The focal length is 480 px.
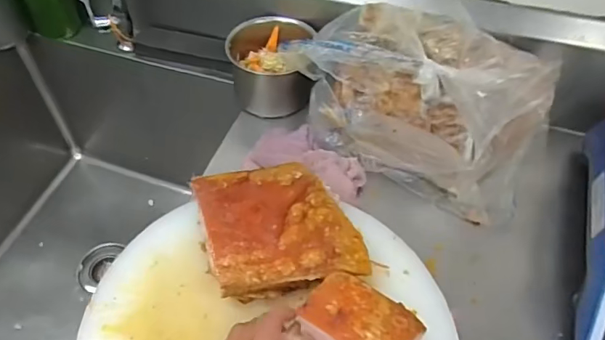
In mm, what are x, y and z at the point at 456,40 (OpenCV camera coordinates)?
(194, -165, 651)

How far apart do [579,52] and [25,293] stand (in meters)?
1.087

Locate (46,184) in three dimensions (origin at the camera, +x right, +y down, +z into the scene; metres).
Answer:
(-0.664, 0.036, 1.173)

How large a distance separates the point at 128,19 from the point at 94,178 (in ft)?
1.475

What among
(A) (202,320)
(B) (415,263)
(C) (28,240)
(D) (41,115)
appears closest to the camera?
(A) (202,320)

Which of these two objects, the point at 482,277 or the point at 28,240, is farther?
the point at 28,240

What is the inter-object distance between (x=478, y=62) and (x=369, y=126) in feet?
0.492

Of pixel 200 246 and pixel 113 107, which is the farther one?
pixel 113 107

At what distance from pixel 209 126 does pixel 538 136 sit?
783mm

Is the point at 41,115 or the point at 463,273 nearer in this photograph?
the point at 463,273

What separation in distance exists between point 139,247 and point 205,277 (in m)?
0.082

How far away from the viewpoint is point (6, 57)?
1028 mm

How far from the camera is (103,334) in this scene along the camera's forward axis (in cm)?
43.7

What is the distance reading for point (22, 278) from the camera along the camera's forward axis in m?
0.951

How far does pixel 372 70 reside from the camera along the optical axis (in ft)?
2.126

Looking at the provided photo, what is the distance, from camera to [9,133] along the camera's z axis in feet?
3.566

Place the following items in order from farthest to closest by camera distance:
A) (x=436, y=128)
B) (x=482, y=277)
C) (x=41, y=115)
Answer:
(x=41, y=115), (x=436, y=128), (x=482, y=277)

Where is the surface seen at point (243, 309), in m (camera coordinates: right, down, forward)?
(-0.059, 0.138, 0.464)

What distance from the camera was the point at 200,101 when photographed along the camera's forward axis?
4.081ft

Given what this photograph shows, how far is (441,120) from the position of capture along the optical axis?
643mm

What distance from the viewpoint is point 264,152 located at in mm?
683

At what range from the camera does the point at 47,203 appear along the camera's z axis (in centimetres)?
107.3

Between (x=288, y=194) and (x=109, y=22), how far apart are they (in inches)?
21.38
